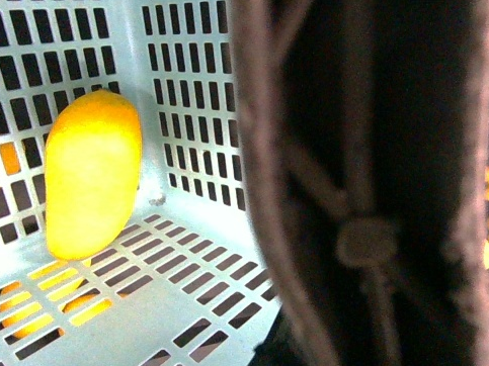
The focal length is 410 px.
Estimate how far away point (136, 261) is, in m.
0.29
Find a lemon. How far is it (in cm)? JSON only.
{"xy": [92, 157], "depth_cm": 24.9}
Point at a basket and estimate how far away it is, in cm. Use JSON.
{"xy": [94, 1], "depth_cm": 28.2}
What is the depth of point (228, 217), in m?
0.31
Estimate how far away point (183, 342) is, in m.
0.23
